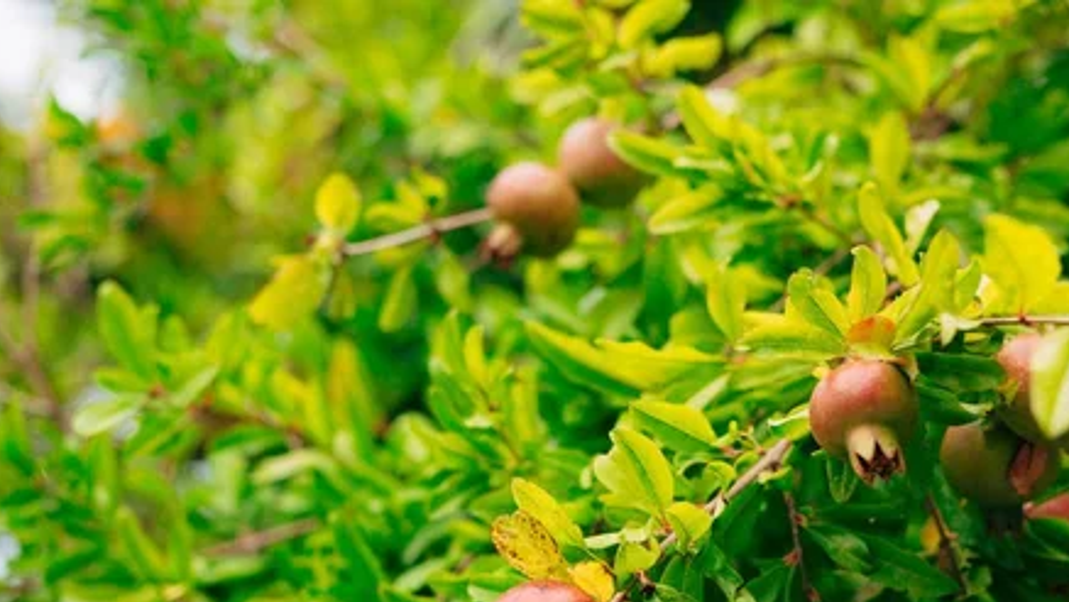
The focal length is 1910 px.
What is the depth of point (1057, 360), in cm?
61.4
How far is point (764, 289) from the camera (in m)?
0.871
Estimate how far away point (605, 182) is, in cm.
93.0
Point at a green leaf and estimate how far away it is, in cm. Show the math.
Position in the image: (617, 360)
Opposite edges: (534, 346), (708, 373)
Apparent size = √((708 − 534)² + (373 − 346)²) = 176 px
Physical size ≈ 7.5 cm
Distance = focal length × physical size ÷ apparent size = 1910 × 7.5 ÷ 176 = 81.4 cm
